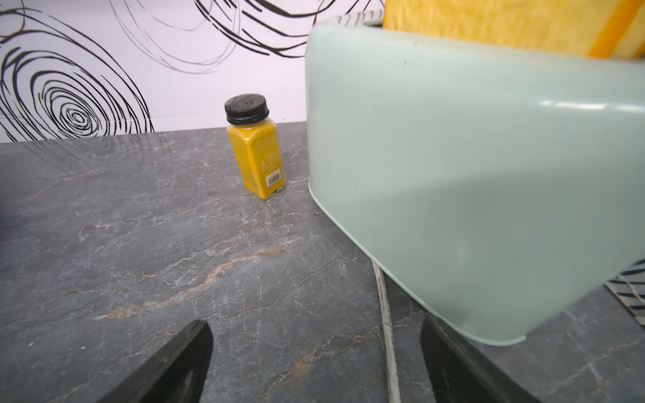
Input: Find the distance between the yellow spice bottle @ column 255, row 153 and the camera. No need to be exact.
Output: Along the camera's viewing axis, the yellow spice bottle @ column 255, row 153 is 0.24 meters out.
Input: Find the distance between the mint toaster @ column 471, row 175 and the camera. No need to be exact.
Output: Along the camera's viewing axis, the mint toaster @ column 471, row 175 is 0.10 meters out.
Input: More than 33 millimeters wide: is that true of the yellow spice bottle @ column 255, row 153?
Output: yes
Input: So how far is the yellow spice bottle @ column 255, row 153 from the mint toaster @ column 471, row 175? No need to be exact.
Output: The 3D distance between the yellow spice bottle @ column 255, row 153 and the mint toaster @ column 471, row 175 comes to 0.20 meters.
